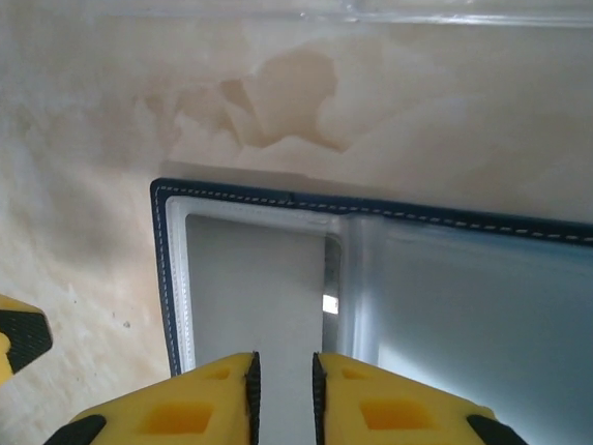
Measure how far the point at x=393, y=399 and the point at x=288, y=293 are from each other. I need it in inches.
2 in.
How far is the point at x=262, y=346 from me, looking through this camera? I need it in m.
0.13 m.
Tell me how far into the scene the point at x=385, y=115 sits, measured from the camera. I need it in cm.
10 cm.
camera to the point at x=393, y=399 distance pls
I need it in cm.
7 cm.
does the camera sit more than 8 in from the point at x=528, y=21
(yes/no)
No.
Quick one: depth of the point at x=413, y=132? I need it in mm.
99 mm.
